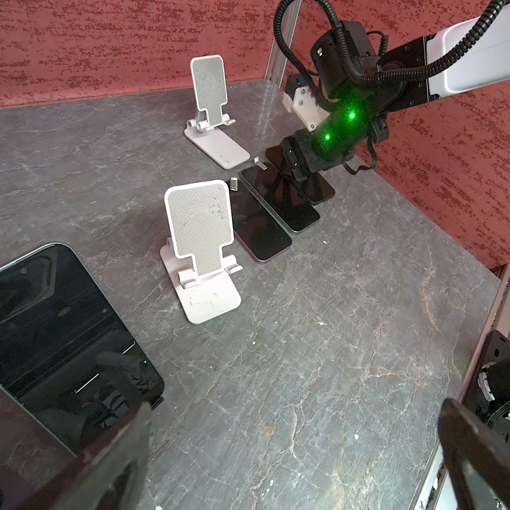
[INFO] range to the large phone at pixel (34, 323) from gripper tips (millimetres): 184
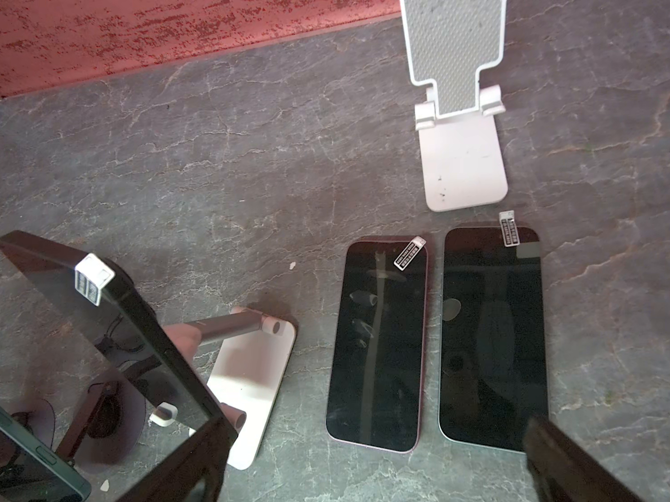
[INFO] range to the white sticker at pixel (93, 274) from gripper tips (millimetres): 110
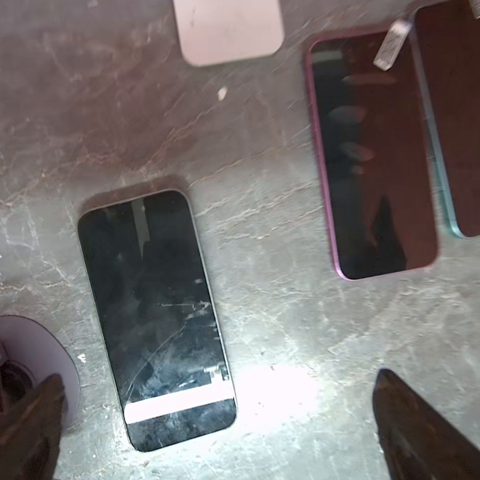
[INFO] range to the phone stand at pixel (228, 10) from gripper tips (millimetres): 199
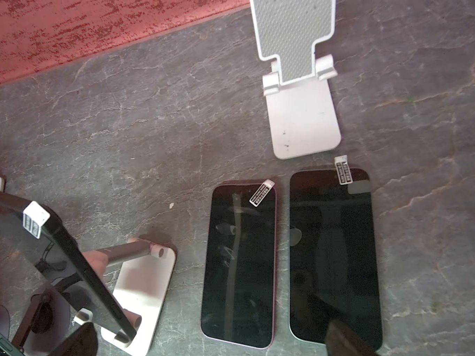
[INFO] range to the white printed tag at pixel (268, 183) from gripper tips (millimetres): 179
